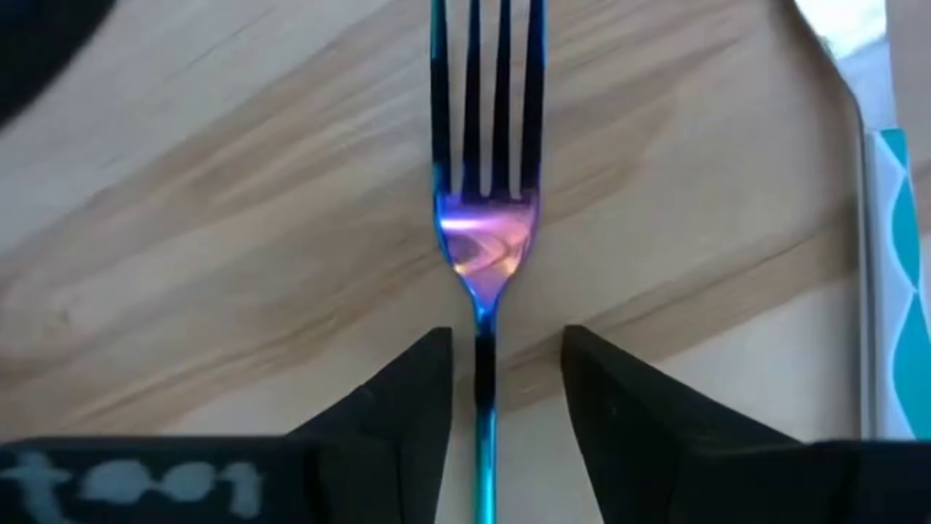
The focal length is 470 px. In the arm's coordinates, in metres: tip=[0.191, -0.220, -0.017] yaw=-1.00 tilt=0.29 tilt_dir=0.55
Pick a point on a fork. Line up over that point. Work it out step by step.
Fork: pixel (880, 219)
Going straight down, the gripper lands at: (512, 349)
Error right in the image ≈ 0.076 m
Error up in the image ≈ 0.029 m
Image right, in the arm's axes = (cos(yaw), sin(yaw)) = (cos(-1.00), sin(-1.00)) = (0.540, -0.841)
Image up, in the arm's axes = (-sin(yaw), cos(yaw)) = (0.841, 0.540)
Move = error right × image right + error up × image up = 0.076 × (0.540, -0.841) + 0.029 × (0.841, 0.540) = (0.065, -0.048) m
Target = tip + move = (0.191, -0.220) + (0.065, -0.048) = (0.256, -0.268) m
Length of the move = √(0.065² + (-0.048)²) = 0.081 m
Lined up before moving (within 0.02 m)? 0.081 ≥ 0.02, so no
